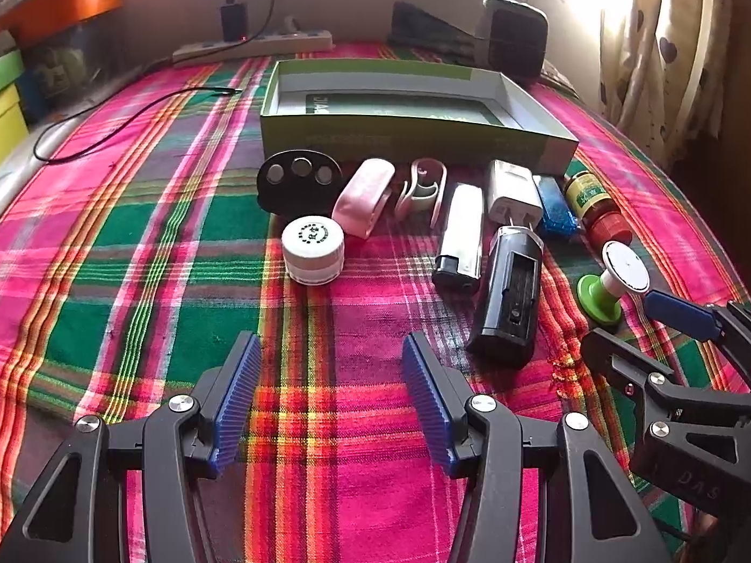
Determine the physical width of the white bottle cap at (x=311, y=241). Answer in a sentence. The white bottle cap at (x=311, y=241) is approximately 2.5 cm in width.
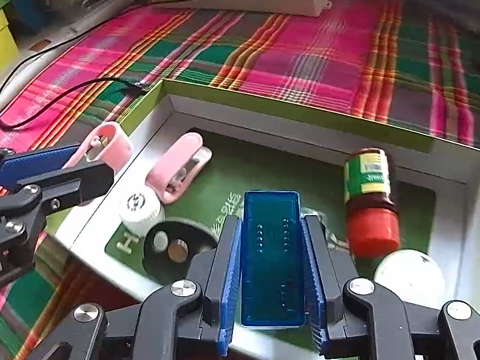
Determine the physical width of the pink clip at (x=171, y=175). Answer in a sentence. The pink clip at (x=171, y=175) is approximately 2.5 cm in width.
